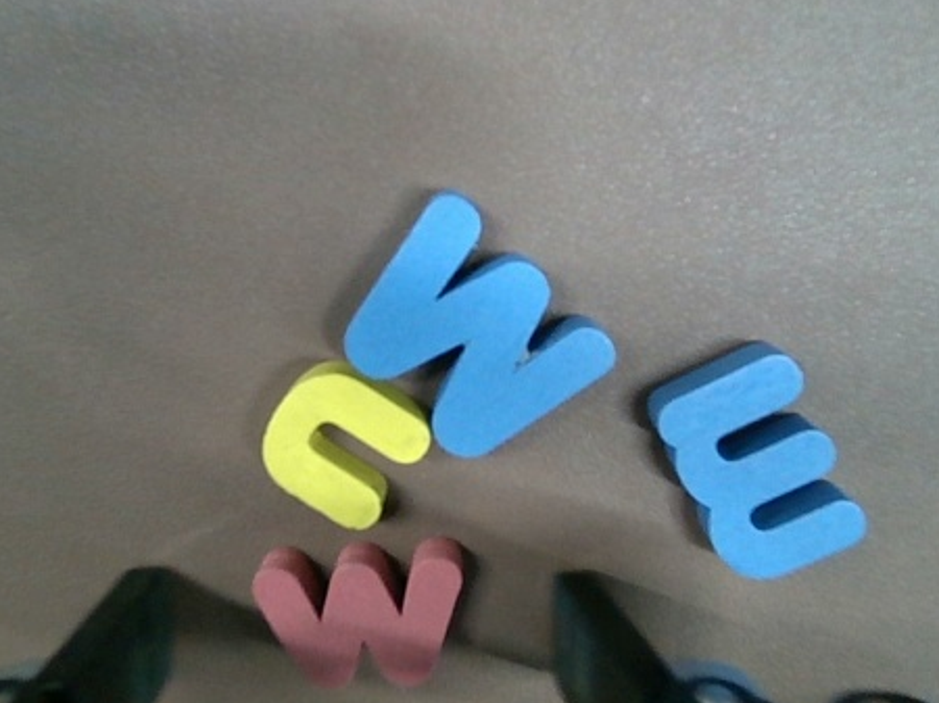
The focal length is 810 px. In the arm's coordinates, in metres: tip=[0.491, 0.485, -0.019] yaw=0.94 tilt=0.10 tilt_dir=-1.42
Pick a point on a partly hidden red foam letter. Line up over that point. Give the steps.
Partly hidden red foam letter: pixel (322, 637)
Where the gripper would land: (364, 584)
Error right in the image ≈ -0.005 m
Error up in the image ≈ 0.001 m
Image right, in the arm's axes = (cos(yaw), sin(yaw)) = (cos(0.94), sin(0.94)) = (0.590, 0.808)
Image up, in the arm's axes = (-sin(yaw), cos(yaw)) = (-0.808, 0.590)
Move = error right * image right + error up * image up = -0.005 * (0.590, 0.808) + 0.001 * (-0.808, 0.590) = (-0.004, -0.003) m
New position = tip + move = (0.491, 0.485) + (-0.004, -0.003) = (0.487, 0.482) m
Length of the move = sqrt((-0.004)^2 + (-0.003)^2) = 0.005 m
Lined up before the move (within 0.02 m)? 0.005 < 0.02, so yes
